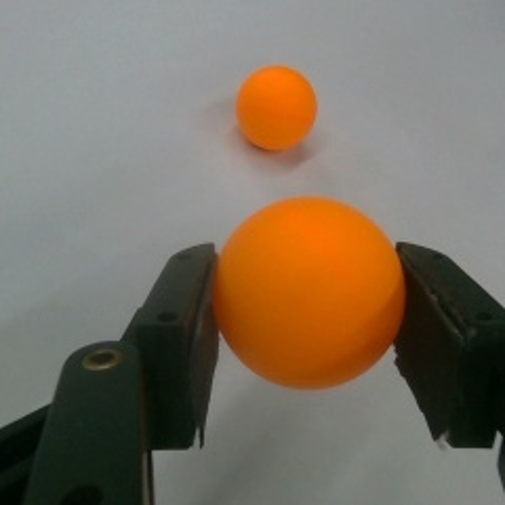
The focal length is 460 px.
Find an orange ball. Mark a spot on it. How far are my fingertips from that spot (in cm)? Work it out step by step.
Where the fingertips would meet: at (300, 283), depth ≈ 11.4 cm
Orange ball: at (274, 99), depth ≈ 21.0 cm
Ahead = object depth - fingertip depth = 21.0 - 11.4 = 9.6 cm
Right of the fingertips ≈ -0.4 cm
Down from the fingertips ≈ -7.8 cm
Straight-line distance = sqrt(ahead^2 + right^2 + down^2) = sqrt(9.6^2 + (-0.4)^2 + (-7.8)^2) = 12.4 cm
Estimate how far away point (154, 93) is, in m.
0.243
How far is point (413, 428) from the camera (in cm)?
16.6
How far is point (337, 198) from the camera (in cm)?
22.7
